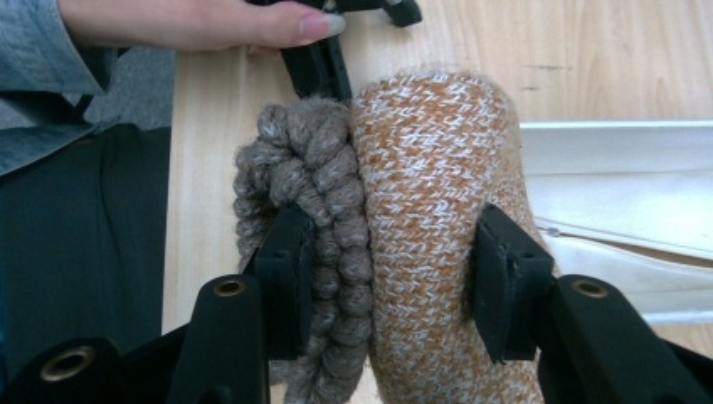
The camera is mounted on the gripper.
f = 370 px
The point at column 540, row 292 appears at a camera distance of 74 millimeters.
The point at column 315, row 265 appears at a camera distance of 97 millimeters.
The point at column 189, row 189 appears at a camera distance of 278 millimeters.
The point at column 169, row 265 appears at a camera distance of 268 millimeters.
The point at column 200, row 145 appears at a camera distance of 284 millimeters.
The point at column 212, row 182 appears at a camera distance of 280 millimeters.
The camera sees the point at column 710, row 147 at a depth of 229 millimeters.
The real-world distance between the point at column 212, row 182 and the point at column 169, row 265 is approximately 69 millimeters.
